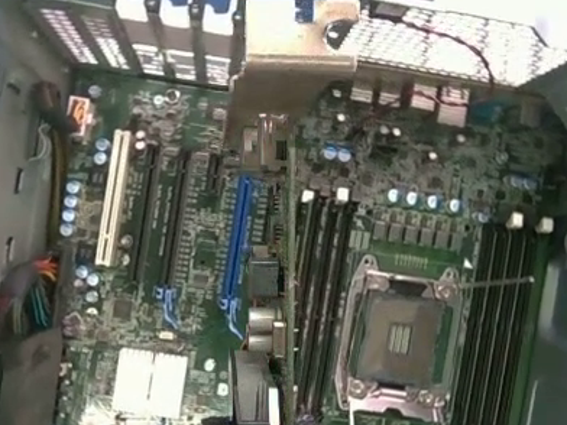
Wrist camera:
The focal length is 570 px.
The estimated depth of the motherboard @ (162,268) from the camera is 35.8 cm.
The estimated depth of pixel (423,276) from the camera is 38.2 cm.
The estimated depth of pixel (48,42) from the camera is 31.5 cm.
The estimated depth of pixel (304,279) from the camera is 37.2 cm.
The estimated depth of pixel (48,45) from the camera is 31.6 cm.
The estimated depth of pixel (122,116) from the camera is 36.8 cm.
